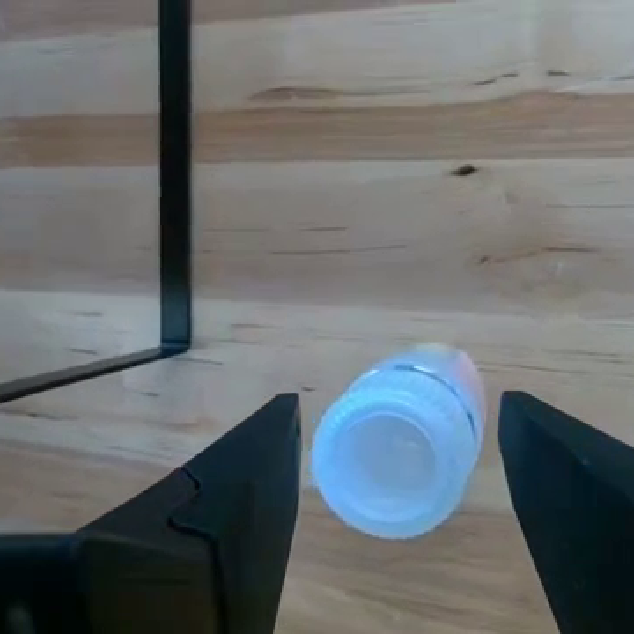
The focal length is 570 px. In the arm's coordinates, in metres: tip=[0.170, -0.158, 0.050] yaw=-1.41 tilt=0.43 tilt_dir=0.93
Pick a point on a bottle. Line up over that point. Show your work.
Bottle: at (397, 446)
Spot straight below the gripper: (411, 413)
Error right in the picture ≈ -0.003 m
Error up in the picture ≈ -0.007 m
Picture right, in the arm's axes = (cos(yaw), sin(yaw)) = (cos(-1.41), sin(-1.41)) = (0.160, -0.987)
Picture up, in the arm's axes = (-sin(yaw), cos(yaw)) = (0.987, 0.160)
Move = error right × picture right + error up × picture up = -0.003 × (0.160, -0.987) + (-0.007) × (0.987, 0.160) = (-0.007, 0.002) m
Goal = tip + move = (0.170, -0.158) + (-0.007, 0.002) = (0.163, -0.156) m
Distance to move = √((-0.007)² + 0.002²) = 0.007 m
Lined up to begin with (within 0.02 m)? 0.007 < 0.02, so yes
